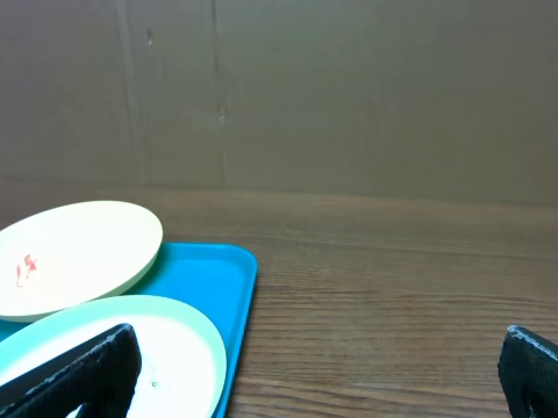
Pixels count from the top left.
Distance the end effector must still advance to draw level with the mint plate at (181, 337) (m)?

Roughly 0.176 m ahead of the tips.

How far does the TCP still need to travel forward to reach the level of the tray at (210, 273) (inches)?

Something like 11.1 in.

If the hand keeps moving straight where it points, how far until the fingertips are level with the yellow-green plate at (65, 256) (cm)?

Roughly 29.5 cm.

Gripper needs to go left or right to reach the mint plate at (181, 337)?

From what I can see, left.

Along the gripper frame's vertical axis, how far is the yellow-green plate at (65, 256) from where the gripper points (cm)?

It's 15.8 cm down.

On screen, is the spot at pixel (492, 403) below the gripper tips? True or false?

True.

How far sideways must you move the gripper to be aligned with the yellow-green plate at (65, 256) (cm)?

Roughly 29.2 cm to the left.

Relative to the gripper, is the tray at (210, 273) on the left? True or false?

true

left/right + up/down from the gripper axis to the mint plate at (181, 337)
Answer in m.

The gripper should go 0.118 m to the left and 0.165 m down.

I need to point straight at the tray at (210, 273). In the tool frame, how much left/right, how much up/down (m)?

In the end effector's frame, pointing the fingers straight at the tray at (210, 273) calls for a shift of 0.121 m to the left and 0.171 m down.

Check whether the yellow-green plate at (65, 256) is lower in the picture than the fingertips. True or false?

False.

